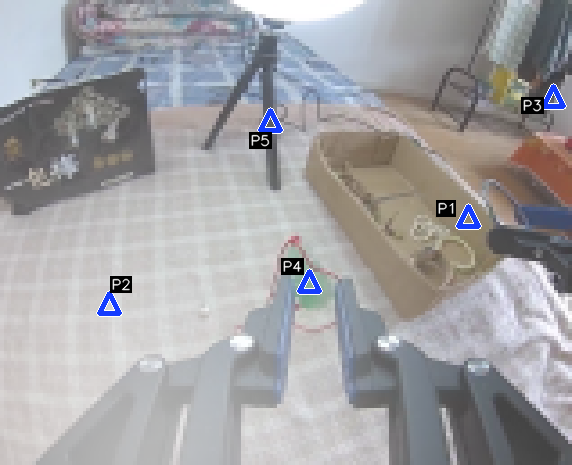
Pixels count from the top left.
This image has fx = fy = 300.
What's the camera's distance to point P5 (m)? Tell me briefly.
About 0.363 m.

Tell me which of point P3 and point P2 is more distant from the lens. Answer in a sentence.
Point P3 is farther.

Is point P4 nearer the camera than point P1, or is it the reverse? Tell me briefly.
Looks like point P4.

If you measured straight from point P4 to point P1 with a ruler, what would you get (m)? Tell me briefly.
About 0.330 m apart.

